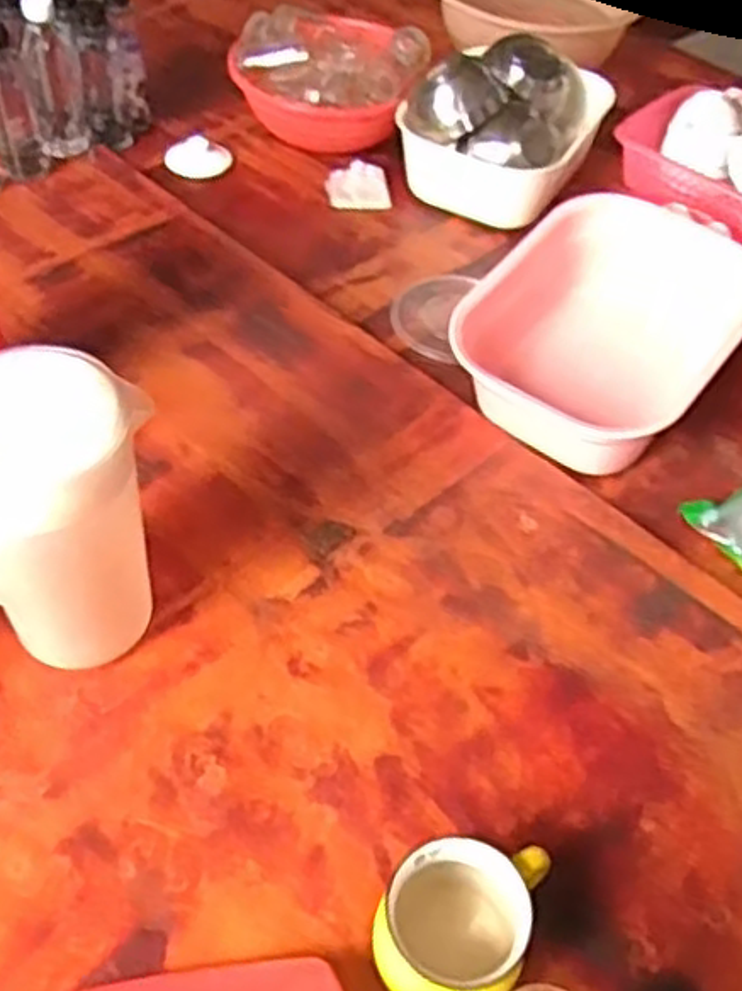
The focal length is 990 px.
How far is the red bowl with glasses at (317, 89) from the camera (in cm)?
130.6
